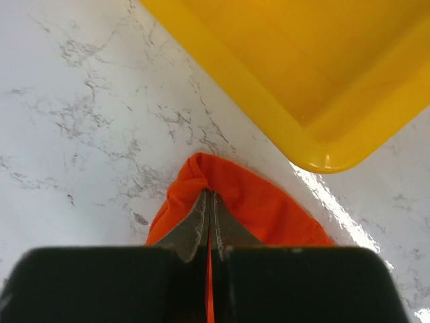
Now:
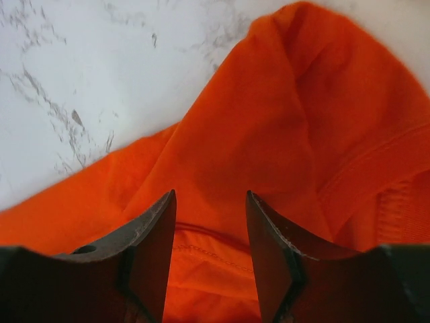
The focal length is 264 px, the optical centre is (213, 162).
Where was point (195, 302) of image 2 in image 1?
out of view
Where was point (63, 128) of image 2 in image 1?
out of view
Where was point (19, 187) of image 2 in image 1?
out of view
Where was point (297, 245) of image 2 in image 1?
on the gripper
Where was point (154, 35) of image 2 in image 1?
[69, 195]
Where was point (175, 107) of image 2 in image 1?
hidden
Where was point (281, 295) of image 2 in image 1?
on the gripper
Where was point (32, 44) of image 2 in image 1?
out of view
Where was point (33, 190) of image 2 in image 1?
out of view
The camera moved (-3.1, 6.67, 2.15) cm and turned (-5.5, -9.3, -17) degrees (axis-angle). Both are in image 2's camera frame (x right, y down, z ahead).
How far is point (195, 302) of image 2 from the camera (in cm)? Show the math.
Same point in image 1: out of view, so can't triangulate
Depth ≈ 18.3 cm
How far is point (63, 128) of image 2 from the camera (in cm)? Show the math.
Same point in image 1: out of view, so can't triangulate
Depth ≈ 22.2 cm
